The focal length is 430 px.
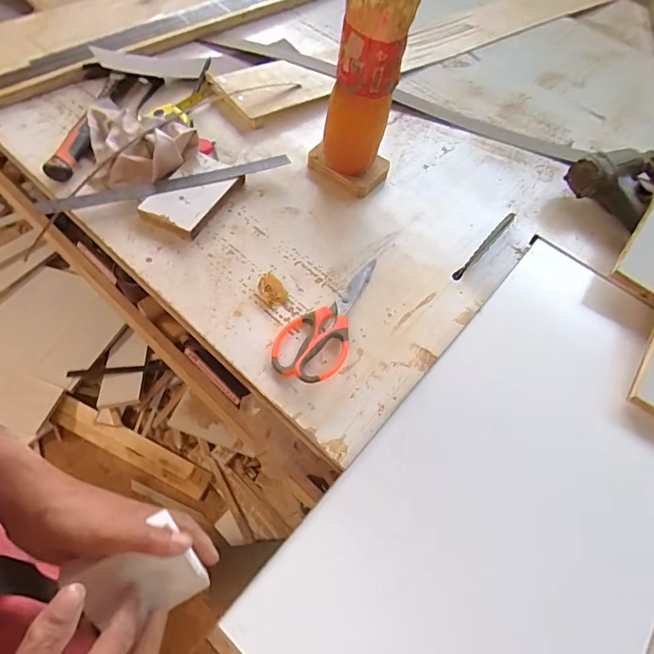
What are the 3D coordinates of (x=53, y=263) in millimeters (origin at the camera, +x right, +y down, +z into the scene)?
(-837, -195, 1301)

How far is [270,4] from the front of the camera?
858 mm

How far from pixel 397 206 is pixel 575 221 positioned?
281 millimetres

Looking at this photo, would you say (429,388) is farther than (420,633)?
Yes

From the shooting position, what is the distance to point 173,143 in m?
0.571

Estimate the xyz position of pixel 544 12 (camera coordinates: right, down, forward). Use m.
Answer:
(0.525, -0.761, 1.029)

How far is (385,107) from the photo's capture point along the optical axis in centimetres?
53.8

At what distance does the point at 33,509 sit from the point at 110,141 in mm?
500

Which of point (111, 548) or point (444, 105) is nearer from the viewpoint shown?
point (111, 548)

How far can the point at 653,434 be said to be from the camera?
45.2 cm

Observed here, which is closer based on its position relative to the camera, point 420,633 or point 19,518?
point 19,518

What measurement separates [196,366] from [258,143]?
0.365 meters

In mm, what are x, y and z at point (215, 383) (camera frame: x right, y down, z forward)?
(-176, 90, 671)

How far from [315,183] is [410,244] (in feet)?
0.562

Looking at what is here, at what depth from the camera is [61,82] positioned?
0.674 metres

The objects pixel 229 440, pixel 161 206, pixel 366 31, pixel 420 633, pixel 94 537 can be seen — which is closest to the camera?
pixel 94 537

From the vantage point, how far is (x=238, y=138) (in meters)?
0.666

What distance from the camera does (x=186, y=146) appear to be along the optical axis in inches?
23.72

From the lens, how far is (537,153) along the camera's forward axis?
736 mm

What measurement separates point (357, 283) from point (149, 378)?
85.1cm

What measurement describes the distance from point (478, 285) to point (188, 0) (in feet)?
2.553

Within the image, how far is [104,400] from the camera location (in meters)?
1.131

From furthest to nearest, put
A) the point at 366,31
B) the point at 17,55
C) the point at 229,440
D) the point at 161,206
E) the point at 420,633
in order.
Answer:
1. the point at 229,440
2. the point at 17,55
3. the point at 161,206
4. the point at 366,31
5. the point at 420,633
